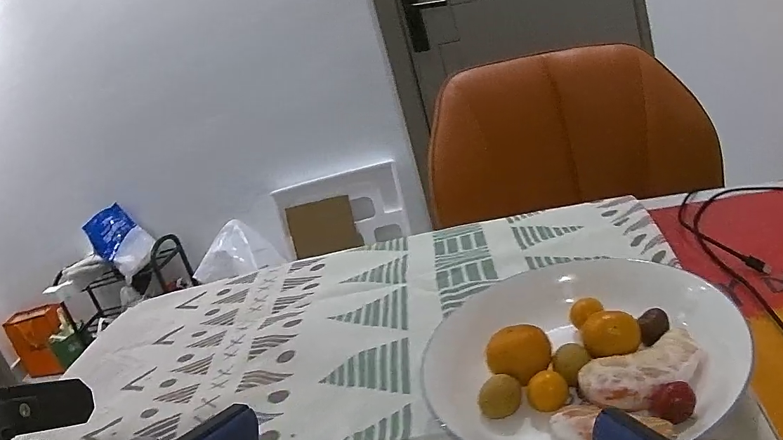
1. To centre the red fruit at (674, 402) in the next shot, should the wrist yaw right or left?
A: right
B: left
A
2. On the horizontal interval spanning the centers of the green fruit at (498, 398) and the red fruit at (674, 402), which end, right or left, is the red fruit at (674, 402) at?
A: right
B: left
A
